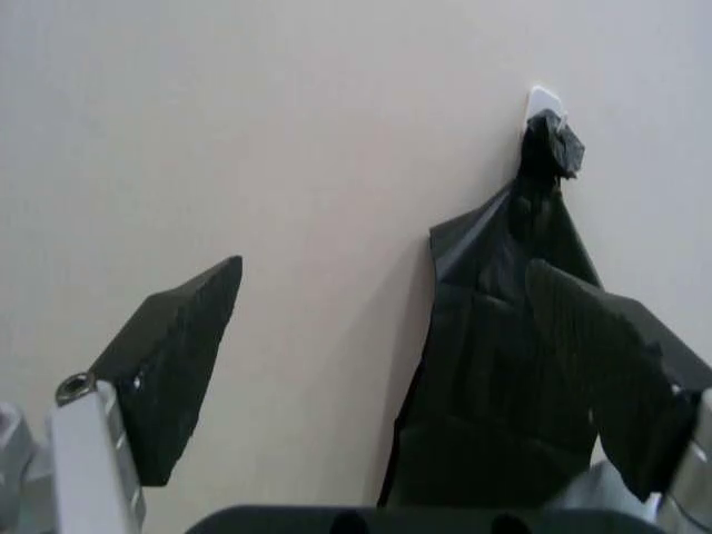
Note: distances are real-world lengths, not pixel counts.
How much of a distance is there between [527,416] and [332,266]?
0.939 feet

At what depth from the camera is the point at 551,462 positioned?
1.519 feet

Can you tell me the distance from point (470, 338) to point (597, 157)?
28.1cm

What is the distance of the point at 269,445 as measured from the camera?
0.391m

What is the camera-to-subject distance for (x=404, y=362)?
433 millimetres

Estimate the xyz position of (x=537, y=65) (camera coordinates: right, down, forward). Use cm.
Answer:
(23.4, -19.5, 45.7)

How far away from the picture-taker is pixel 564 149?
42.5 cm

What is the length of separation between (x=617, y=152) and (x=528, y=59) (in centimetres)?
17.7

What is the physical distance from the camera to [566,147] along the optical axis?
1.400ft

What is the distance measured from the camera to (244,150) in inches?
14.30

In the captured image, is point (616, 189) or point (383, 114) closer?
point (383, 114)

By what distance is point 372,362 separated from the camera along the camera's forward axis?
16.54 inches

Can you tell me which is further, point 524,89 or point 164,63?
point 524,89

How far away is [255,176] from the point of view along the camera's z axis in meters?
0.368

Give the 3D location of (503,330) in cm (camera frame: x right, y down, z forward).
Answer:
(18.0, 5.5, 43.3)

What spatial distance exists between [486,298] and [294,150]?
0.826ft

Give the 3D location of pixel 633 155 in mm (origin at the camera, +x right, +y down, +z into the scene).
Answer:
(401, -123, 514)

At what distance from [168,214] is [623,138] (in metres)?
0.590

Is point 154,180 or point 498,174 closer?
point 154,180

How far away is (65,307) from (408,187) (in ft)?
1.158

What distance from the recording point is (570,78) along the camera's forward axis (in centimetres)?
47.3
